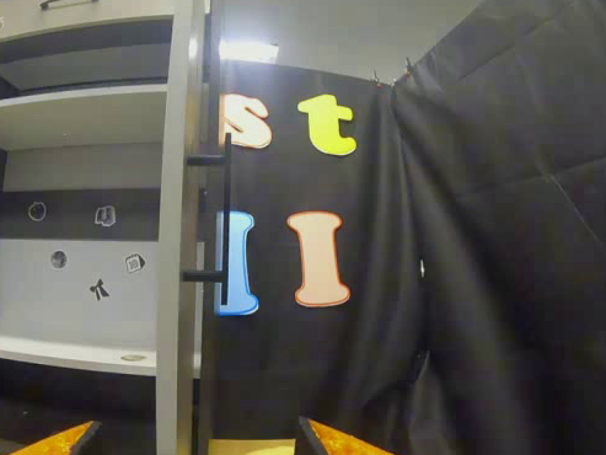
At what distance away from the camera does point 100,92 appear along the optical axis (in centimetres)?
53.5

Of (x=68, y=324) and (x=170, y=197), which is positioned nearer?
(x=170, y=197)

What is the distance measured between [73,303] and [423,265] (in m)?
0.992

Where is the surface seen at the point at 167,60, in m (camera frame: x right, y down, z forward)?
(-0.253, -0.398, 0.711)

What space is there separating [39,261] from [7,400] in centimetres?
36.8

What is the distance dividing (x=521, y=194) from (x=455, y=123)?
1.173ft

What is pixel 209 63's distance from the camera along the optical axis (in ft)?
1.707

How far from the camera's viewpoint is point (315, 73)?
136.6cm

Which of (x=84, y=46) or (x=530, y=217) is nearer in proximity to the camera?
(x=84, y=46)

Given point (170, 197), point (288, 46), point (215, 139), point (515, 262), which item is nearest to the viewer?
point (170, 197)

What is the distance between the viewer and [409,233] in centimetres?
123.6

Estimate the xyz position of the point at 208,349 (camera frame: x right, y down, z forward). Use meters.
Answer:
(-0.117, 0.179, 0.473)

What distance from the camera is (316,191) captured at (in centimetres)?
121.0

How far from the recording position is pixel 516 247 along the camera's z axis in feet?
2.729

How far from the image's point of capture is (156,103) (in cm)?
60.0

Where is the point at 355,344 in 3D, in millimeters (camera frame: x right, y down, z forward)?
(171, 387, 1121)

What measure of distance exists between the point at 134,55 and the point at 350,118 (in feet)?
2.751

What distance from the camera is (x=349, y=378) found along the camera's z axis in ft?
3.600

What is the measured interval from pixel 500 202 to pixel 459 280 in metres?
0.270

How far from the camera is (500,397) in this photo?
0.777 metres

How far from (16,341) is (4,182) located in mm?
457

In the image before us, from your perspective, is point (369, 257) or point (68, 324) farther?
point (369, 257)

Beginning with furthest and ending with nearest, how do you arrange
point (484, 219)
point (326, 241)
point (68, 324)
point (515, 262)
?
point (326, 241), point (484, 219), point (515, 262), point (68, 324)
